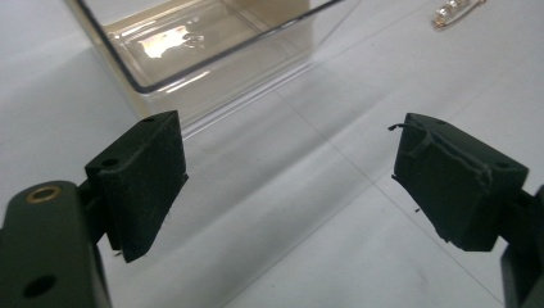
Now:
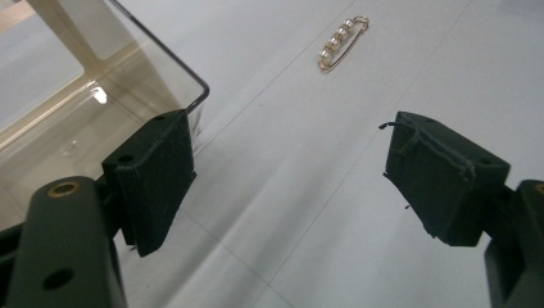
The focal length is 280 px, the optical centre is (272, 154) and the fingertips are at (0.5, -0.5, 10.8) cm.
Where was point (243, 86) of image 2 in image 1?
[357, 26]
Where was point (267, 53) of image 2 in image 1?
[382, 4]
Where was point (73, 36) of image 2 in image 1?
out of view
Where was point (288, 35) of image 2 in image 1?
out of view
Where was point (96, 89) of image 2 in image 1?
out of view
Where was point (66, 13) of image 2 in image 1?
out of view
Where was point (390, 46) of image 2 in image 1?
[508, 20]
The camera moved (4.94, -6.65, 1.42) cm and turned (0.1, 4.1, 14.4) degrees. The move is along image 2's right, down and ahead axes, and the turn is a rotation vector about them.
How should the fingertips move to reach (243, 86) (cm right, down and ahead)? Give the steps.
Match in image 1: (357, 26)
Lens distortion: small
Without the rotation = (357, 26) rotated by (-0.1, -4.1, -14.4) degrees = (302, 14)
Disparity in y = 14 - 86 = -72 px
Pixels from centre = 14 - 154 = -140 px
Depth = (focal length · move down - pixels from centre · move ahead) / disparity = (280 · (-6.65) - (-140) · 1.42) / (-72) = (-1862 - (-198.8)) / (-72) = -1663.2 / (-72) = 23.1 cm
Right of the camera = (x - centre x) · depth / focal length = (243 - 272) · 23.1 / 280 = -2.4 cm
Down from the camera = (y - centre y) · depth / focal length = (86 - 154) · 23.1 / 280 = -5.6 cm
From the fingertips = (right, down, depth) - fingertips = (-2.4, -5.6, 23.1) - (0.5, -0.5, 10.8) = (-2.9, -5.1, 12.3) cm
Between the fingers? no
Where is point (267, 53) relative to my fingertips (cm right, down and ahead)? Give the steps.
Match in image 1: (382, 4)
Lens distortion: small
Without the rotation = (382, 4) rotated by (-0.1, -4.1, -14.4) degrees = (320, -12)
Disparity in y = -12 - 53 = -65 px
Pixels from centre = -12 - 154 = -166 px
Depth = (focal length · move down - pixels from centre · move ahead) / disparity = (280 · (-6.65) - (-166) · 1.42) / (-65) = (-1862 - (-235.72)) / (-65) = -1626.28 / (-65) = 25.0 cm
Right of the camera = (x - centre x) · depth / focal length = (267 - 272) · 25.0 / 280 = -0.4 cm
Down from the camera = (y - centre y) · depth / focal length = (53 - 154) · 25.0 / 280 = -9.0 cm
From the fingertips = (right, down, depth) - fingertips = (-0.4, -9.0, 25.0) - (0.5, -0.5, 10.8) = (-0.9, -8.5, 14.2) cm
Between the fingers? no
